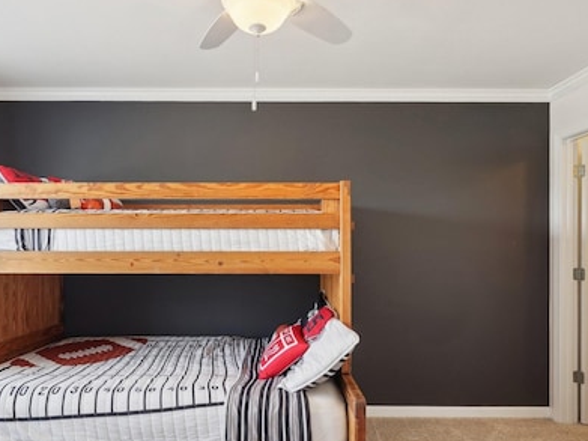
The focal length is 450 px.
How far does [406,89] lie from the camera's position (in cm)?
319

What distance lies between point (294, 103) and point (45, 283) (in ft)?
6.77

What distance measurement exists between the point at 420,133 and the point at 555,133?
35.0 inches

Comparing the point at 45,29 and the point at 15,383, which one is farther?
the point at 45,29

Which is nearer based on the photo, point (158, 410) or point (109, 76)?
point (158, 410)

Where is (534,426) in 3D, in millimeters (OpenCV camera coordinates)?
(1581, 1365, 2963)

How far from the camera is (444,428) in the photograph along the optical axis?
2901 millimetres

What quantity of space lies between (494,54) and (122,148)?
2.40m

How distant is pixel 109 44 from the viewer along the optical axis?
2.43 meters

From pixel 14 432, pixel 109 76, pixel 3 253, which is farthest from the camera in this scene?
pixel 109 76

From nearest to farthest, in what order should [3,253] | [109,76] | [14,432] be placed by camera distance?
[14,432] → [3,253] → [109,76]

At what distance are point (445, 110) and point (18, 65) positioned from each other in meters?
2.77

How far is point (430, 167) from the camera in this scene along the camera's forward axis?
10.6ft

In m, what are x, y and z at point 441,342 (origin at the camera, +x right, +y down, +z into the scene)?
(1.02, 0.86, 3.14)

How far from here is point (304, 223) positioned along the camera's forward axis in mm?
2098

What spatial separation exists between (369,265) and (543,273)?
121 centimetres

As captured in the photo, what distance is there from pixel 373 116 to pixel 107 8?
183 centimetres

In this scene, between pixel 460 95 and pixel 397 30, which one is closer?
pixel 397 30

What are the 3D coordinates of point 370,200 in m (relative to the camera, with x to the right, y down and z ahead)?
(0.53, -0.13, 3.19)

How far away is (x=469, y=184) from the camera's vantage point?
10.6 ft

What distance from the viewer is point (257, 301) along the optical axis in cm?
310

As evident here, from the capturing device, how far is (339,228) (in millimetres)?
2100

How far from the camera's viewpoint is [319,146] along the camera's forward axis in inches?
126
